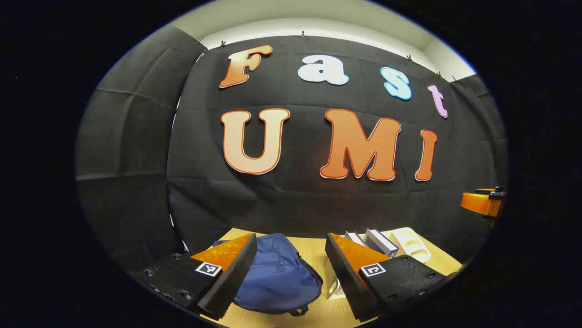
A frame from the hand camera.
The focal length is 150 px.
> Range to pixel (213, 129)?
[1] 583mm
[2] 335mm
[1] 583mm
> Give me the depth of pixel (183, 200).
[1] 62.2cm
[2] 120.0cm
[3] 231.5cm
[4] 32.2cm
[1] 62.2cm
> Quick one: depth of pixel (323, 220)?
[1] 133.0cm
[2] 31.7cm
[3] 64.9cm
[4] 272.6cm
[3] 64.9cm
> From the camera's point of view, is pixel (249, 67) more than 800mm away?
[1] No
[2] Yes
[1] No
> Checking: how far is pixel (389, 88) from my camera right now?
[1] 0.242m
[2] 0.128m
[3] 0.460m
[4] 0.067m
[3] 0.460m
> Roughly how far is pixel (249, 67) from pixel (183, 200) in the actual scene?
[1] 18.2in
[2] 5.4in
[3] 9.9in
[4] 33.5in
[4] 33.5in
